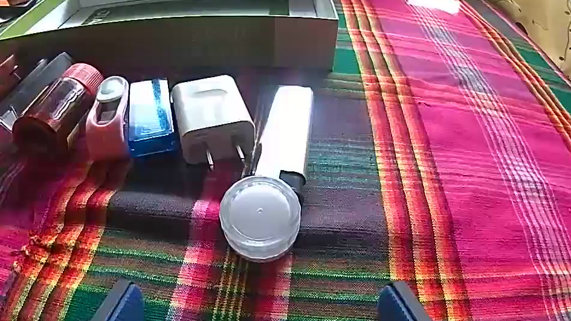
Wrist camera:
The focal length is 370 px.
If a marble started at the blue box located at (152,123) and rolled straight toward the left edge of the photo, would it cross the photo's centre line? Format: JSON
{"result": "no"}
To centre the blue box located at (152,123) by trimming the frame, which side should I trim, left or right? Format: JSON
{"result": "right"}
